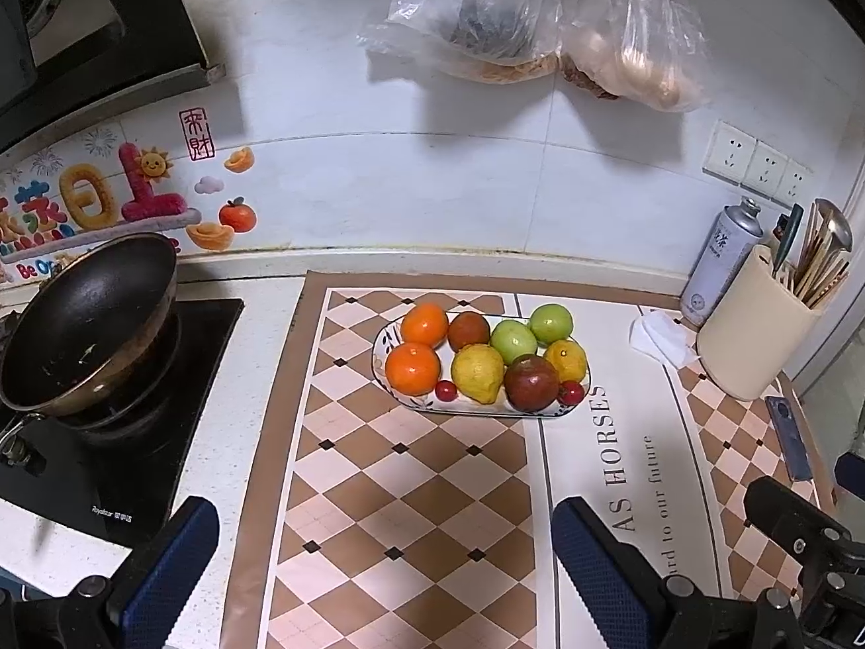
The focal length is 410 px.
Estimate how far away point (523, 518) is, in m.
0.391
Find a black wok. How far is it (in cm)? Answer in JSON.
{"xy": [94, 321], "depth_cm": 50.5}
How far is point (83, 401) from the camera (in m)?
0.357
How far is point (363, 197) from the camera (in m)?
0.536
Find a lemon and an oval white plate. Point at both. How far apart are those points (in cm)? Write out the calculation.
Lemon: at (477, 369), depth ≈ 43.3 cm
Oval white plate: at (466, 407), depth ≈ 45.8 cm
Offset across the image ≈ 4.4 cm
Depth offset = 45.8 − 43.3 = 2.5 cm
Total distance = √(offset across the image² + depth offset²) = √(4.4² + 2.5²) = 5.1 cm
